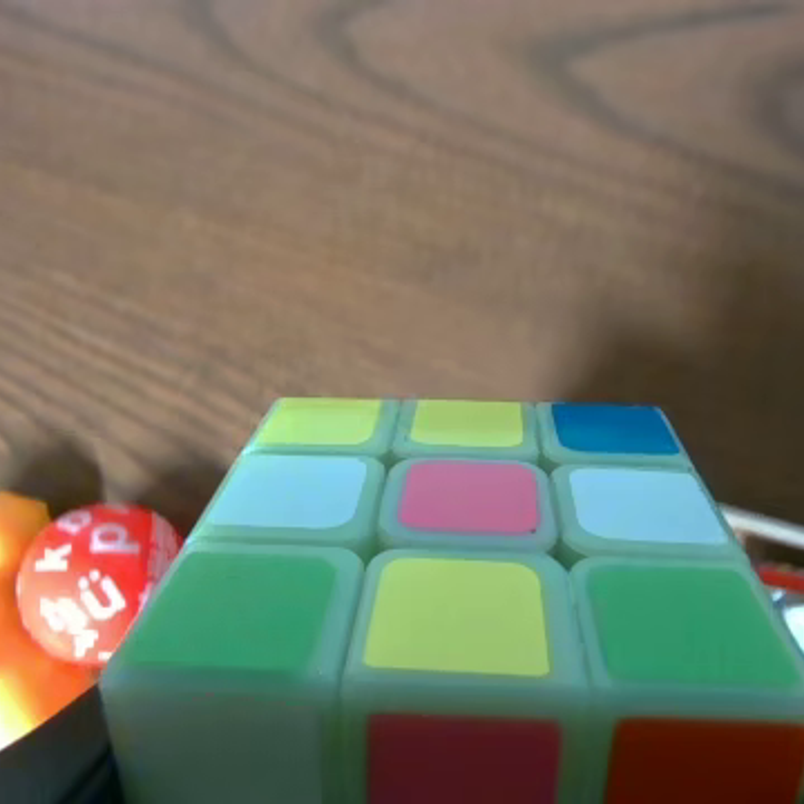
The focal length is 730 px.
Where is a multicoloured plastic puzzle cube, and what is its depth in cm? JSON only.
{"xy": [456, 624], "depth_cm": 6.4}
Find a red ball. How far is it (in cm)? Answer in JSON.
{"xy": [99, 557], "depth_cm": 26.7}
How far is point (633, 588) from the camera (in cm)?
6.9
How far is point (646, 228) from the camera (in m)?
0.284
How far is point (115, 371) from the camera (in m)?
0.345
